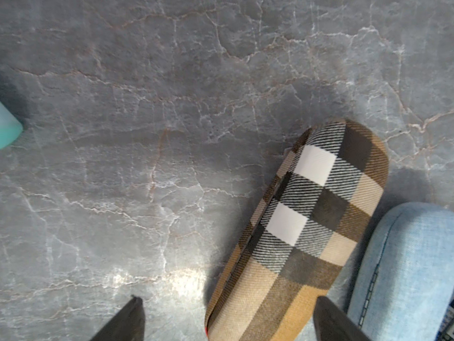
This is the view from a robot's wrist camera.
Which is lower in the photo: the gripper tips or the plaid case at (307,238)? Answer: In the photo, the gripper tips appear lower than the plaid case at (307,238).
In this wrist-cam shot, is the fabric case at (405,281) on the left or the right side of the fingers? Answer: Right.
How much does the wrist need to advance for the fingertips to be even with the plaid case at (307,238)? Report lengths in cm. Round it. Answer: Around 3 cm to go.
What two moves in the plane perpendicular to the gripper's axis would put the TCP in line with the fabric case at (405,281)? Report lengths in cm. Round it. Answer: Move the gripper 11 cm right and 2 cm down.
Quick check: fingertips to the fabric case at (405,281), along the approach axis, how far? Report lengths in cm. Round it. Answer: 3 cm forward.
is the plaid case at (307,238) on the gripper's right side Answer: yes
